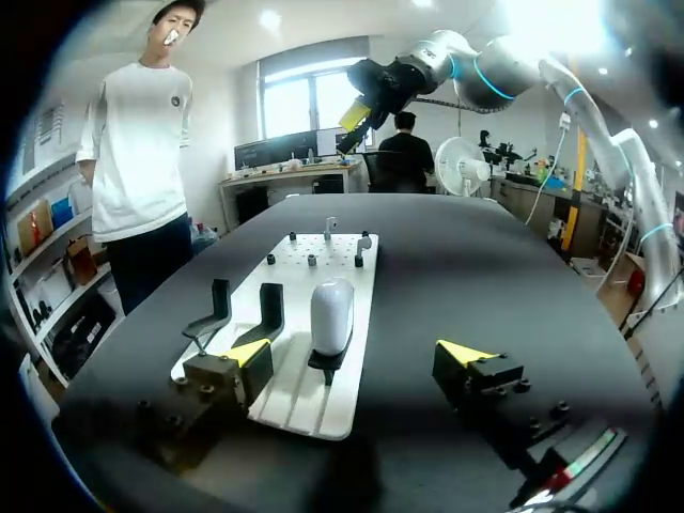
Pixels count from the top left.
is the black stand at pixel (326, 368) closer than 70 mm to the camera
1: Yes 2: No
2
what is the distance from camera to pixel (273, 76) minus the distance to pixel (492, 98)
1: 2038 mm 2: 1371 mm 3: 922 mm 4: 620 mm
1
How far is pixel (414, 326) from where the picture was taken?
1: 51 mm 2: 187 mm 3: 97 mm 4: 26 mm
2
